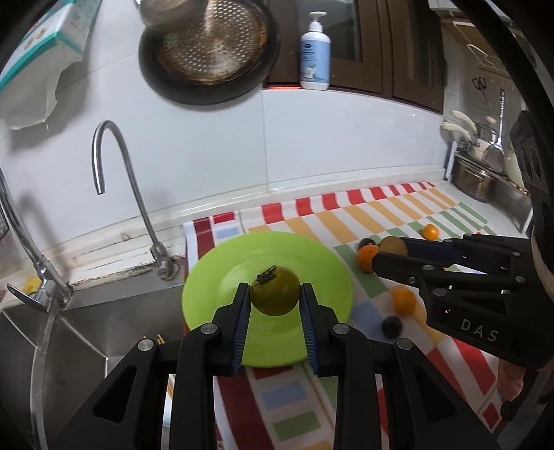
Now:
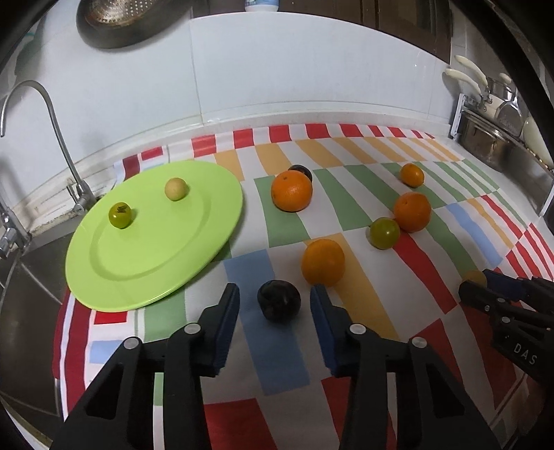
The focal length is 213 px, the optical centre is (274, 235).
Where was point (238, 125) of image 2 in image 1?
[298, 194]
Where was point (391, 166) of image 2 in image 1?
[414, 225]
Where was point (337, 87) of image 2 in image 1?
[368, 157]
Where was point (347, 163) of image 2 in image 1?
[387, 227]
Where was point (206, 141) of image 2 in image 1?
[274, 208]
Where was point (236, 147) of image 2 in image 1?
[300, 215]
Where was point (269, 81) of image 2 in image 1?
[322, 156]
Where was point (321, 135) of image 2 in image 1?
[359, 200]
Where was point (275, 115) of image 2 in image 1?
[326, 185]
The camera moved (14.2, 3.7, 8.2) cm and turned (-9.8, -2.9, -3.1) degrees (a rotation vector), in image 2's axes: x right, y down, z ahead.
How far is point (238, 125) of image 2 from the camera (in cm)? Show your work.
Same point in image 1: (298, 194)
Lens distortion: too large to triangulate
Depth by eye: about 33.4 cm
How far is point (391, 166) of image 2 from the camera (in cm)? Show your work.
Same point in image 1: (414, 225)
Lens distortion: too large to triangulate
Depth by eye: about 28.5 cm
